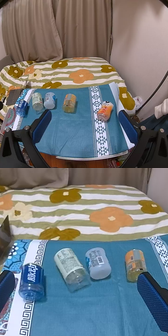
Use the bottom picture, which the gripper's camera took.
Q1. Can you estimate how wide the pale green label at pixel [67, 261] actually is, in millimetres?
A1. 57 mm

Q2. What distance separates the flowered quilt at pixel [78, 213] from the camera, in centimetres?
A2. 99.8 cm

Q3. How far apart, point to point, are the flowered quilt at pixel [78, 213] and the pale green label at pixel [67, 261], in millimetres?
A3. 653 mm

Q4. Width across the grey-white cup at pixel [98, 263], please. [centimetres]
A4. 5.8 cm

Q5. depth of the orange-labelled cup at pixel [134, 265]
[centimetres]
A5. 36.3 cm

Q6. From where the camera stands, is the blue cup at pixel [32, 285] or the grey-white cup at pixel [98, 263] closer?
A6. the blue cup

